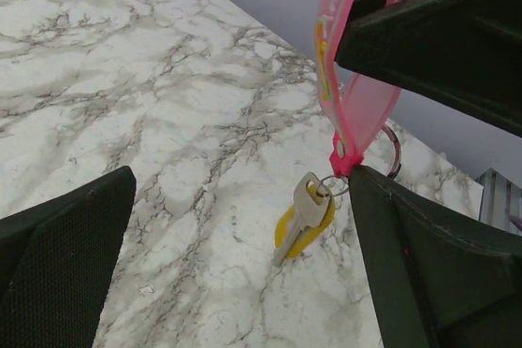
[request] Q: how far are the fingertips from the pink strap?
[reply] 53 mm
